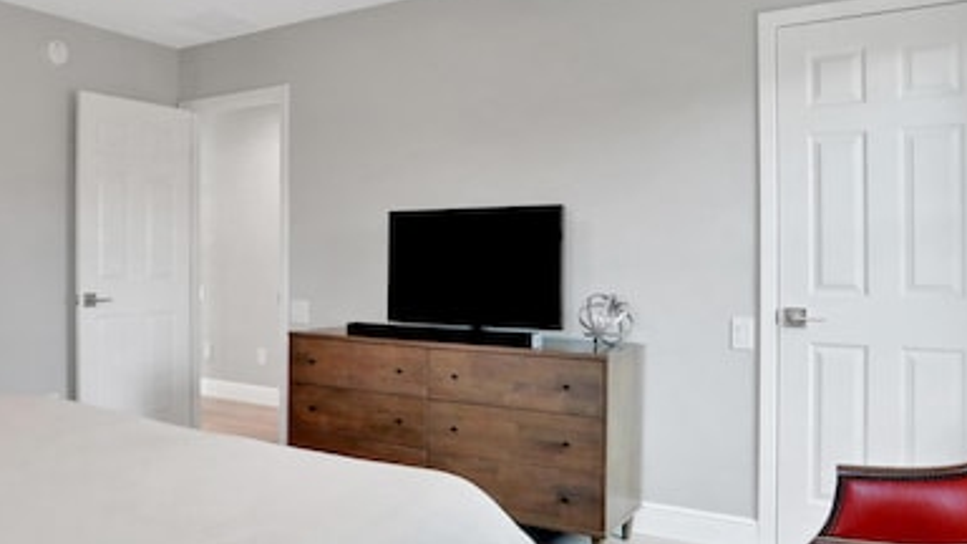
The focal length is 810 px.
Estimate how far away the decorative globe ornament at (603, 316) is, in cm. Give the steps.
Edges: (578, 320), (634, 320)
Actual span: about 24.5 cm
Span in the image = 634 - 578 = 56 px
Distance = focal length * actual span / span in the image = 810 * 24.5 / 56 = 354.4 cm
